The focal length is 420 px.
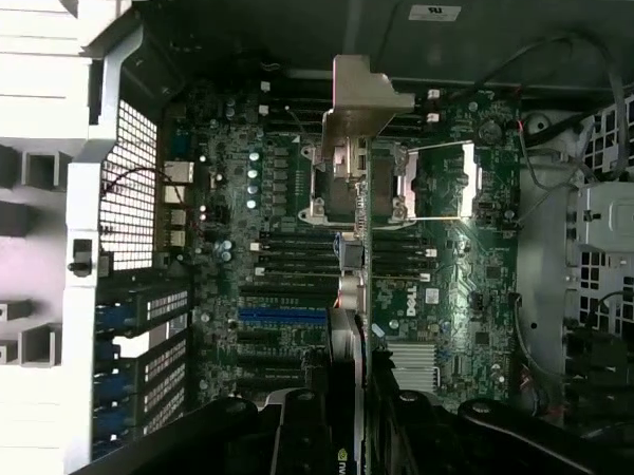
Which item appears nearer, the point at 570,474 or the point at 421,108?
the point at 570,474

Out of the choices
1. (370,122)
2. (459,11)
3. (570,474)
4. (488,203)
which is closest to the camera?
(570,474)

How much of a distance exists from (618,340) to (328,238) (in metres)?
0.232

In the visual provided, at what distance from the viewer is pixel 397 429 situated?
9.2 cm

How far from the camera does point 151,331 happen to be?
0.282 m

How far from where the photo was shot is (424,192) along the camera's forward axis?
0.366 meters

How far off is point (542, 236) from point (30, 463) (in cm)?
51.7

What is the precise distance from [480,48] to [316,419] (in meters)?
0.299

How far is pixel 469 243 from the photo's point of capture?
1.195ft

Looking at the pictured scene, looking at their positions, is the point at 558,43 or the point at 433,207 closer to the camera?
the point at 558,43

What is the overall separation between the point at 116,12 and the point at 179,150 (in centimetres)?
14.3

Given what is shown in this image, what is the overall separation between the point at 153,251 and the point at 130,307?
0.266 feet

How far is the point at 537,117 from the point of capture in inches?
15.05

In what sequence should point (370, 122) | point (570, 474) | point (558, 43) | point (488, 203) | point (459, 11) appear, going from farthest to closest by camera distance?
1. point (488, 203)
2. point (558, 43)
3. point (459, 11)
4. point (370, 122)
5. point (570, 474)

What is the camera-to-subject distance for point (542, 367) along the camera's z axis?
371 millimetres

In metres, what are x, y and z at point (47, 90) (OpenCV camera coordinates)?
(-0.252, -0.138, 0.392)

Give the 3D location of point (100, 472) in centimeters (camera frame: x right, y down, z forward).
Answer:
(-3.9, 4.3, 7.5)

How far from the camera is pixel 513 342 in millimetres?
362

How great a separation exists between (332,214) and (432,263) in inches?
3.82

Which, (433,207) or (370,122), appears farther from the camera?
(433,207)

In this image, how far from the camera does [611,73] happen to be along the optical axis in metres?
0.285

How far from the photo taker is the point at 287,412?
0.099 meters

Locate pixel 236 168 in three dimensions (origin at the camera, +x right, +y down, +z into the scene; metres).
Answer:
(-0.071, -0.061, 0.367)
